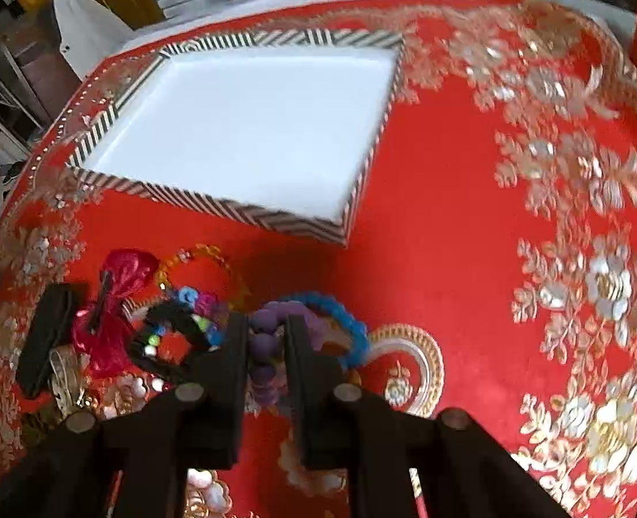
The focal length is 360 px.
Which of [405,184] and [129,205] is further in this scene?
[129,205]

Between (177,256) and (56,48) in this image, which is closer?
(177,256)

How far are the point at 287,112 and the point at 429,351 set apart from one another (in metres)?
0.246

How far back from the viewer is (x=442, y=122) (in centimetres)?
27.9

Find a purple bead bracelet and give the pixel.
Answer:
(265, 329)

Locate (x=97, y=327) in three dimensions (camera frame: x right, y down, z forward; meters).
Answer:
(-0.170, 0.057, 0.234)

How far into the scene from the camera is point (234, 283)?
24.9cm

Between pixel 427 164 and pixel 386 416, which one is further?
pixel 427 164

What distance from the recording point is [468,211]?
23.8cm

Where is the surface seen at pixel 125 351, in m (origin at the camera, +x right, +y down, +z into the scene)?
(-0.138, 0.071, 0.224)

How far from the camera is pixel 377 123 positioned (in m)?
0.288

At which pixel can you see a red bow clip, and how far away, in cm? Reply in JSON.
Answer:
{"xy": [116, 306], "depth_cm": 25.0}

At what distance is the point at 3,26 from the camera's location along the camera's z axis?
1.732 metres

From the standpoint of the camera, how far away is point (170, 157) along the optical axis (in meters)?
0.323

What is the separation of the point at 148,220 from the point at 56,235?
142 millimetres

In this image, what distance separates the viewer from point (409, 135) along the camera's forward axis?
279 millimetres

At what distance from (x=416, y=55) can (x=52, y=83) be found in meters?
1.168

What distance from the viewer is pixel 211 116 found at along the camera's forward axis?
1.112ft

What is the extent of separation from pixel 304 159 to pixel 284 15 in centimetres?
30.8
